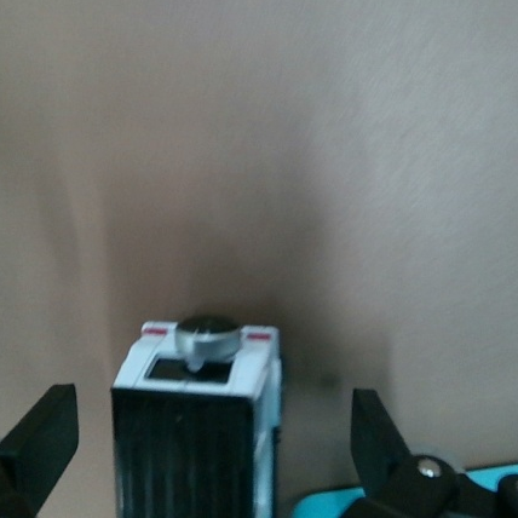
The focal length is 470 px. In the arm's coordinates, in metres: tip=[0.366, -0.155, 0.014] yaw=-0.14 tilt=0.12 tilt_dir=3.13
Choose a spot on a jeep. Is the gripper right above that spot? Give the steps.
Jeep: pixel (197, 420)
Spot straight below the gripper: (219, 399)
Gap right in the picture ≈ 0.002 m
Gap up in the picture ≈ 0.014 m, after correcting for the viewing angle (in raw pixels, the point is below the landing spot)
Picture right, in the arm's axes = (cos(yaw), sin(yaw)) = (cos(-0.14), sin(-0.14)) = (0.990, -0.140)
Picture up, in the arm's axes = (-sin(yaw), cos(yaw)) = (0.140, 0.990)
Move = gap right · picture right + gap up · picture up = 0.002 · (0.990, -0.140) + 0.014 · (0.140, 0.990) = (0.004, 0.014) m
Goal = tip + move = (0.366, -0.155) + (0.004, 0.014) = (0.370, -0.141) m
Distance to move = √(0.004² + 0.014²) = 0.015 m
Lined up (within 0.02 m)? 0.015 < 0.02, so yes
